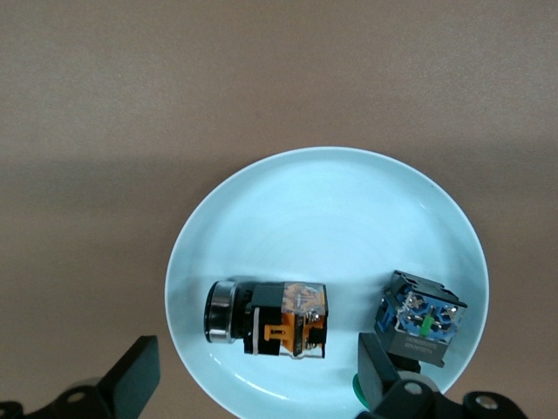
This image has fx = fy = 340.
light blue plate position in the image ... (331, 218)
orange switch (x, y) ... (273, 318)
